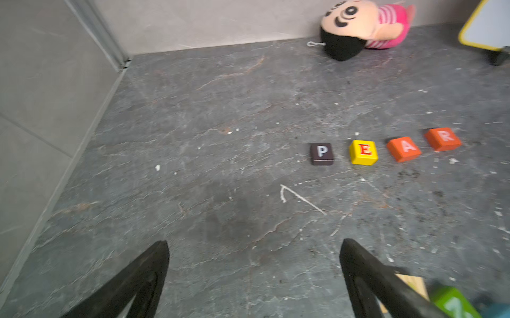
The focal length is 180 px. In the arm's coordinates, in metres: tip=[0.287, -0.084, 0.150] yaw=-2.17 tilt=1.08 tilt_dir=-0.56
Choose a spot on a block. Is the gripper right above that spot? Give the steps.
Block: pixel (441, 138)
Spot straight below the gripper: (263, 269)
Error right in the picture ≈ 0.272 m
Error up in the picture ≈ 0.153 m
Picture right, in the arm's axes = (cos(yaw), sin(yaw)) = (cos(-2.17), sin(-2.17)) = (-0.564, -0.826)
Picture up, in the arm's axes = (-sin(yaw), cos(yaw)) = (0.826, -0.564)
Move = error right · picture right + error up · picture up = 0.272 · (-0.564, -0.826) + 0.153 · (0.826, -0.564) = (-0.027, -0.311) m
Goal = tip + move = (0.287, -0.084) + (-0.027, -0.311) = (0.260, -0.395) m
Length of the move = √((-0.027)² + (-0.311)²) = 0.312 m
Lined up (within 0.02 m)? 0.312 ≥ 0.02, so no
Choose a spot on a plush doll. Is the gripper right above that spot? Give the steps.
Plush doll: pixel (358, 25)
Spot straight below the gripper: (263, 269)
Error right in the picture ≈ 0.190 m
Error up in the picture ≈ 0.355 m
Picture right, in the arm's axes = (cos(yaw), sin(yaw)) = (cos(-2.17), sin(-2.17)) = (-0.564, -0.826)
Picture up, in the arm's axes = (-sin(yaw), cos(yaw)) = (0.826, -0.564)
Move = error right · picture right + error up · picture up = 0.190 · (-0.564, -0.826) + 0.355 · (0.826, -0.564) = (0.186, -0.357) m
Goal = tip + move = (0.287, -0.084) + (0.186, -0.357) = (0.473, -0.441) m
Length of the move = √(0.186² + (-0.357)²) = 0.403 m
Lined up (within 0.02 m)? 0.403 ≥ 0.02, so no
